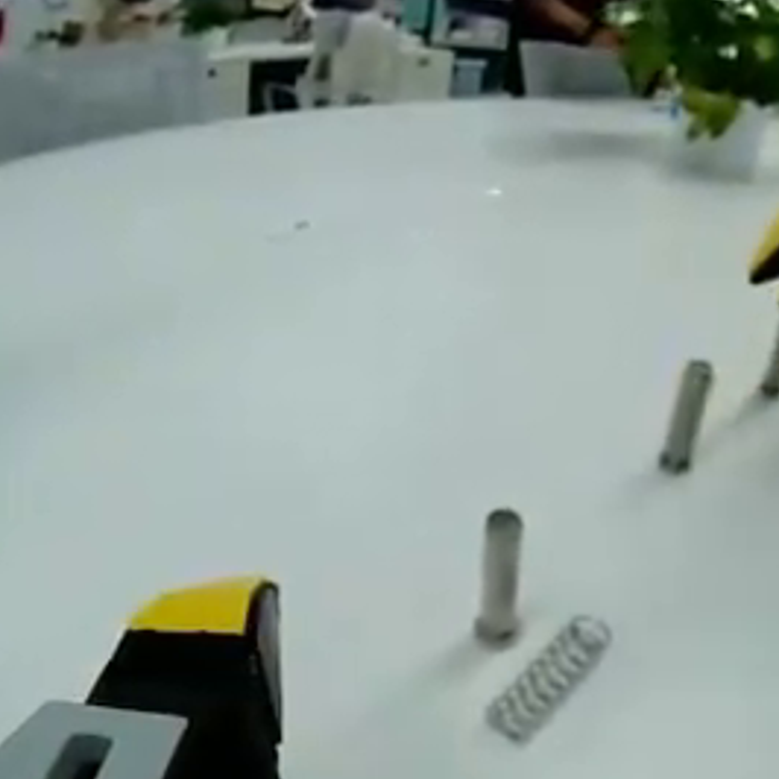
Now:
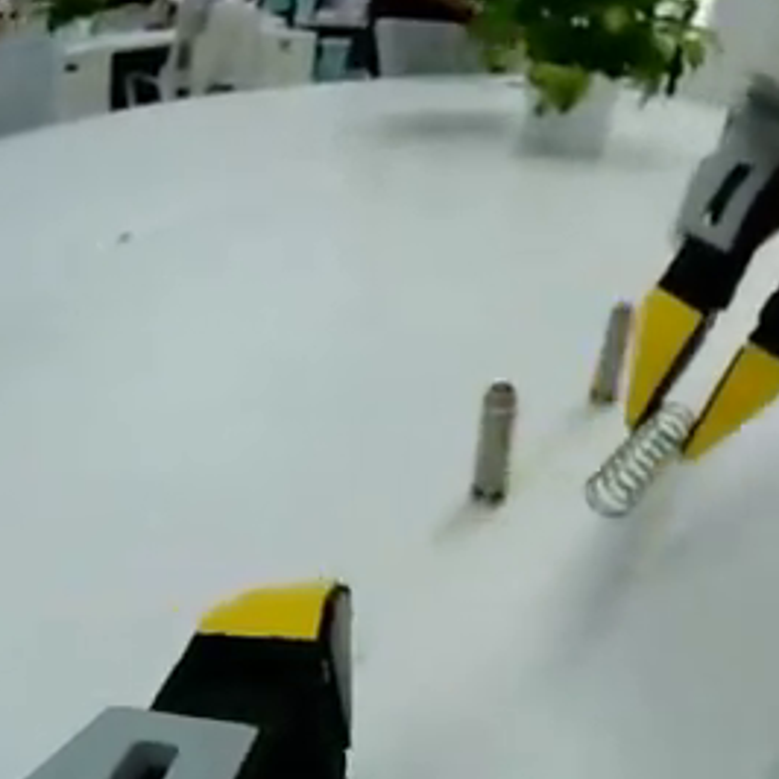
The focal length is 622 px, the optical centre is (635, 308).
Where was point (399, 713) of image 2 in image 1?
[585, 641]
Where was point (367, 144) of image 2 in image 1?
[525, 159]
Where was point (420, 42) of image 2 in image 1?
[564, 65]
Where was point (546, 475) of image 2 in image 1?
[717, 453]
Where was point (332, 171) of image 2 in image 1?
[495, 181]
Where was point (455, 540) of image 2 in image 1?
[638, 500]
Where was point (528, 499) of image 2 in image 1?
[702, 471]
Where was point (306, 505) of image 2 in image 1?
[499, 463]
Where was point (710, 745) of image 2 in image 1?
out of view
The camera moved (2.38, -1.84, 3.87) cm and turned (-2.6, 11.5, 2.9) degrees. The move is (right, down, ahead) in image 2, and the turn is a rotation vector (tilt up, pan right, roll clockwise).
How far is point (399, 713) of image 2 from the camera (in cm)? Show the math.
Same point in image 1: (585, 641)
Lens distortion: too large to triangulate
Depth: about 15.7 cm
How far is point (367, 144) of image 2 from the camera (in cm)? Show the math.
Same point in image 1: (525, 159)
Lens distortion: too large to triangulate
Depth: about 75.4 cm
